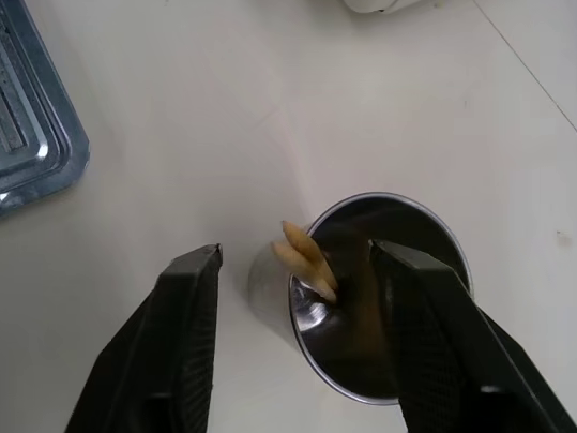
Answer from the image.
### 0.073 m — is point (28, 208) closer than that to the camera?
nope

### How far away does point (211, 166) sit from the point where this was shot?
0.207 m

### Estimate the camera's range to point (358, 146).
0.239 m

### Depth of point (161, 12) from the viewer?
0.210 m

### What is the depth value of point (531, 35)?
0.290 m

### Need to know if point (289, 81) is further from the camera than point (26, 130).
yep

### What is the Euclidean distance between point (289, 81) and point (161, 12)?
0.073 m

